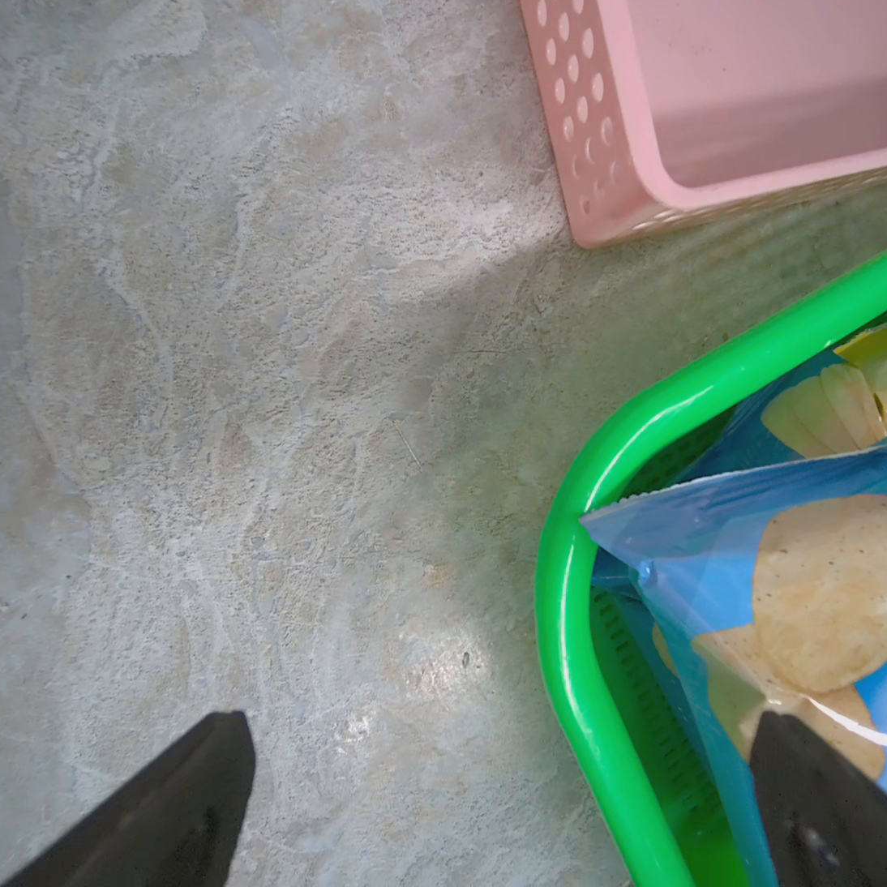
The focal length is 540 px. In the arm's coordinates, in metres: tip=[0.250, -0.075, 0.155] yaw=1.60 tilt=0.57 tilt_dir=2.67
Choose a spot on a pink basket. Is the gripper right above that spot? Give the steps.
Pink basket: pixel (765, 57)
Where the gripper would land: (408, 552)
Gap right in the image ~ 0.177 m
Gap up in the image ~ 0.225 m
Image right, in the arm's axes = (cos(yaw), sin(yaw)) = (cos(1.60), sin(1.60)) = (-0.029, 1.000)
Image up, in the arm's axes = (-sin(yaw), cos(yaw)) = (-1.000, -0.029)
Move = gap right * image right + gap up * image up = 0.177 * (-0.029, 1.000) + 0.225 * (-1.000, -0.029) = (-0.230, 0.170) m
Target = tip + move = (0.250, -0.075) + (-0.230, 0.170) = (0.020, 0.095) m
Length of the move = sqrt((-0.230)**2 + 0.170**2) = 0.286 m
Lined up (within 0.02 m)? 0.286 >= 0.02, so no
